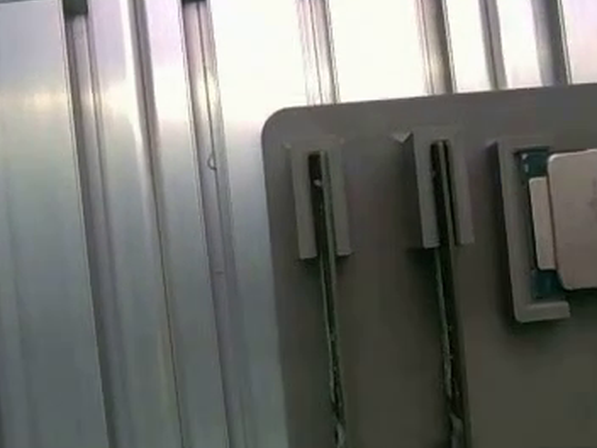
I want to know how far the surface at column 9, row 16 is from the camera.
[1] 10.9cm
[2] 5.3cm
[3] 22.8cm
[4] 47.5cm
[3] 22.8cm
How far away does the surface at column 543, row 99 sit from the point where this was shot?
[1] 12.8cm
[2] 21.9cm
[2] 21.9cm
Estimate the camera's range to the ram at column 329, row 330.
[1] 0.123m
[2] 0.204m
[2] 0.204m
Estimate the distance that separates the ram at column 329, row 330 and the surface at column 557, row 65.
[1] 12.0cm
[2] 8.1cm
[1] 12.0cm
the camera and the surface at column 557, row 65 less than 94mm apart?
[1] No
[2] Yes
[1] No
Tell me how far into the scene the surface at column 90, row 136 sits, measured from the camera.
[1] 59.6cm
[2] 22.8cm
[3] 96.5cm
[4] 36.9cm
[2] 22.8cm
